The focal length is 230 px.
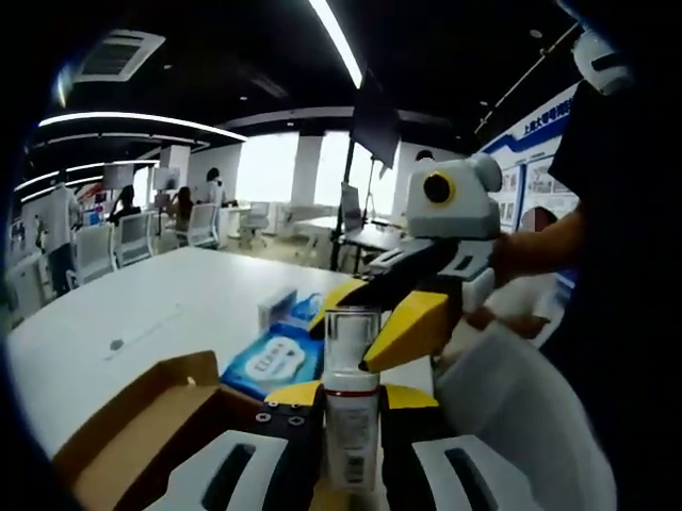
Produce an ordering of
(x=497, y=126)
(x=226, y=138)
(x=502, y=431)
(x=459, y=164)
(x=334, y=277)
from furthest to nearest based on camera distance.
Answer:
(x=226, y=138) > (x=497, y=126) > (x=334, y=277) > (x=502, y=431) > (x=459, y=164)

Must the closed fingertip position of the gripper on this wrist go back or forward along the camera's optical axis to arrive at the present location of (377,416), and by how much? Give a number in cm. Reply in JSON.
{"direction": "back", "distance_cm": 2.9}

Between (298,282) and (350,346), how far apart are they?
643 mm

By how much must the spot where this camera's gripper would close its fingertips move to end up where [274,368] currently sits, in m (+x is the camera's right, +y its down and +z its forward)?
(-0.112, 0.081, 0.173)

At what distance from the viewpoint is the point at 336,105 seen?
2937 mm

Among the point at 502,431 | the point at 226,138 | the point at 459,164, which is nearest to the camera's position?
the point at 459,164

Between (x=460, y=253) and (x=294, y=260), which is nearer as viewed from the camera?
(x=460, y=253)

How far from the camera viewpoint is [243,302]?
534 millimetres

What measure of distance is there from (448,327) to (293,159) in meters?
5.07

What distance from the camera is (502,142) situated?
7.015 feet

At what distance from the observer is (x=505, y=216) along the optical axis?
2.16 meters

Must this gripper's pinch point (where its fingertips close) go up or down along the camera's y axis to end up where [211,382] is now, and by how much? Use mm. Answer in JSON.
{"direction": "down", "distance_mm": 63}

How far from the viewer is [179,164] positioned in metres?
3.85

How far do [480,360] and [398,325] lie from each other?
27.7 centimetres

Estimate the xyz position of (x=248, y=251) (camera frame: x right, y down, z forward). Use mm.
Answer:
(-1778, -465, 3539)

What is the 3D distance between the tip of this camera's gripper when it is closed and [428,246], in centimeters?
10.9

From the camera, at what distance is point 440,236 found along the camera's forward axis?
0.17 metres

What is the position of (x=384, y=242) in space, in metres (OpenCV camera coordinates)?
(0.149, -0.175, 1.055)

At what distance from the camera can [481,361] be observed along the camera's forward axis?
0.927 ft

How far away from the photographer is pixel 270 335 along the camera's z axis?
372 mm

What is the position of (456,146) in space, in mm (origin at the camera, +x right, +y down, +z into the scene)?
(2030, -2599, 3507)

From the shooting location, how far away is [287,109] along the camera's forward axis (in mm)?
3038

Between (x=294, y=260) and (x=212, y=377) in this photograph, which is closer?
(x=212, y=377)

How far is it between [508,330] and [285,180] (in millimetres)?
4980

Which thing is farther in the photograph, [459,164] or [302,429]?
[459,164]

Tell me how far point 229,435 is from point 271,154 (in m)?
5.38

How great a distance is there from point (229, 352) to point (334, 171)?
14.936 feet
